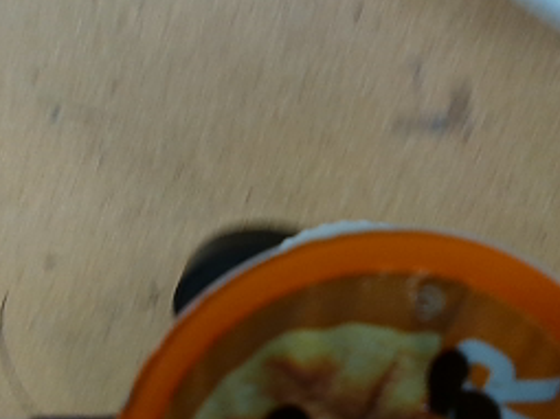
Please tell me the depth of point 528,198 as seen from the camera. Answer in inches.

By my estimate, point 528,198 is 15.9 inches from the camera.

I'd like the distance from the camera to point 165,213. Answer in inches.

Measured from the camera, point 165,213 is 17.5 inches away.

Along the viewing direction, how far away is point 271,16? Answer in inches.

Along the camera's viewing axis, point 271,16 is 14.4 inches out.

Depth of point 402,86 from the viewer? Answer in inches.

In camera coordinates, point 402,86 has a depth of 14.8 inches.

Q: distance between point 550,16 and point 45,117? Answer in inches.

The 3D distance between point 550,16 and point 45,117 comes to 11.7 inches.

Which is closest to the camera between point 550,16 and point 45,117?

Between point 550,16 and point 45,117, the one closer to the camera is point 550,16.

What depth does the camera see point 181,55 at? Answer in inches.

From the viewpoint of this photo, point 181,55 is 15.1 inches away.

